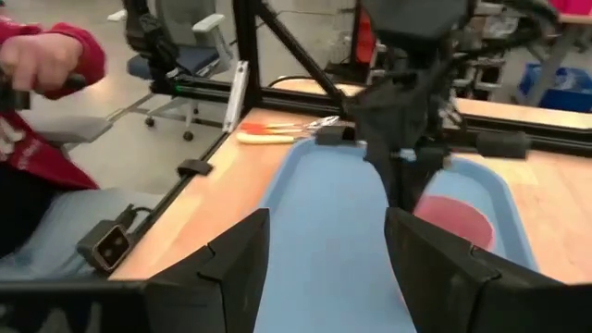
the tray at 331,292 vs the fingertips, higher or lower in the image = Lower
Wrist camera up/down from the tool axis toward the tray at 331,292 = Down
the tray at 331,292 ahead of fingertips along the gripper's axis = 17.6 cm
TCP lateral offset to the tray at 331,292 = Right 2.9 cm
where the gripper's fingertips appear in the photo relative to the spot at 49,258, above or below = Above
